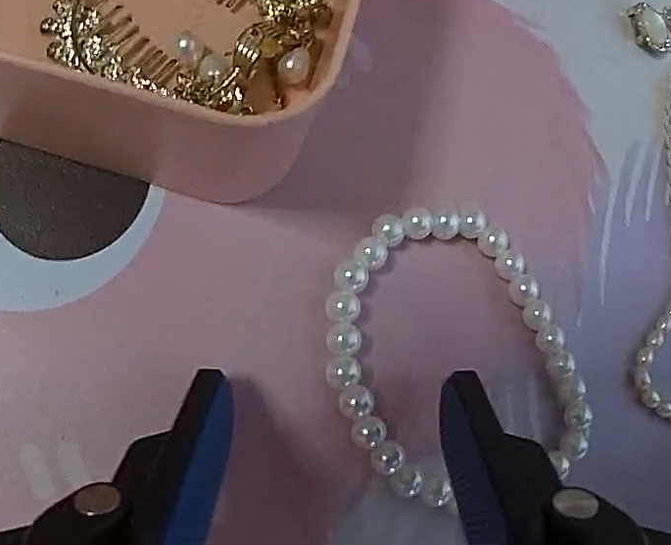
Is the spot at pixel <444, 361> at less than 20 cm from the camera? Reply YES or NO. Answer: YES.
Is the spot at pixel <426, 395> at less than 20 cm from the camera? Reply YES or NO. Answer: YES.
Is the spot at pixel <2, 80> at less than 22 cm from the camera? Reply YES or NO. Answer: YES.
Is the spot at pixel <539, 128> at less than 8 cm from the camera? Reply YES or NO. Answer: NO.
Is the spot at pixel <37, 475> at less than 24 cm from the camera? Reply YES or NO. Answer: YES.
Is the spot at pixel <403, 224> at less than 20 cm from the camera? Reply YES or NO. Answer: YES.
